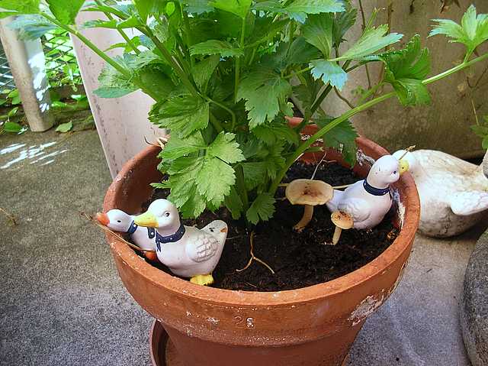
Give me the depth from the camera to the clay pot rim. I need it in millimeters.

619

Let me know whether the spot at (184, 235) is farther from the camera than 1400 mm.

no

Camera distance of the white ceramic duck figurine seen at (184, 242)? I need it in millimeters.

673

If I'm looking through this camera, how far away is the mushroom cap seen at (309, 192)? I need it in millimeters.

727

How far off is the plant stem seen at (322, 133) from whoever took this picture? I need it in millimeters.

682

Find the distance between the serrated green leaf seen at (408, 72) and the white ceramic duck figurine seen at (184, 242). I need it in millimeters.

252

